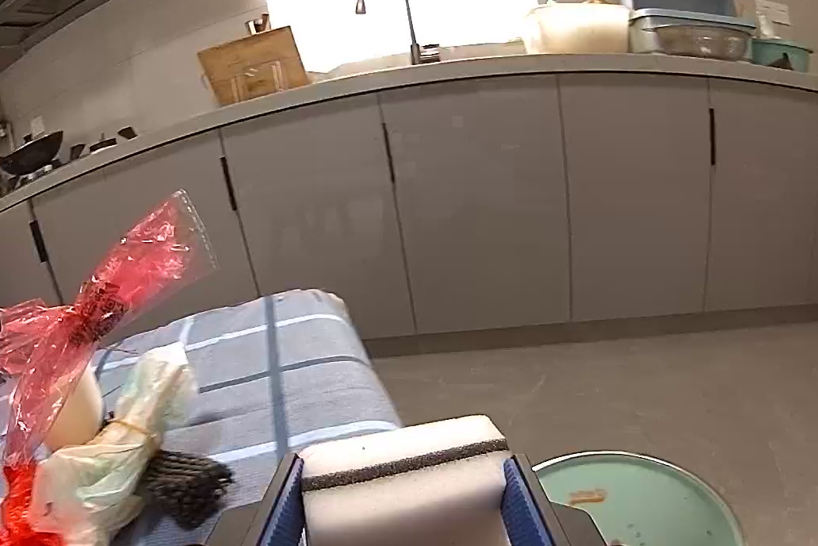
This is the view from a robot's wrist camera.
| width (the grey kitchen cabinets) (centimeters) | 42.0 |
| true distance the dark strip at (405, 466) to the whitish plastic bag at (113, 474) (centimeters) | 22.6 |
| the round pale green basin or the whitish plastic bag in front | whitish plastic bag |
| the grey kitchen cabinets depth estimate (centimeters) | 115.5 |
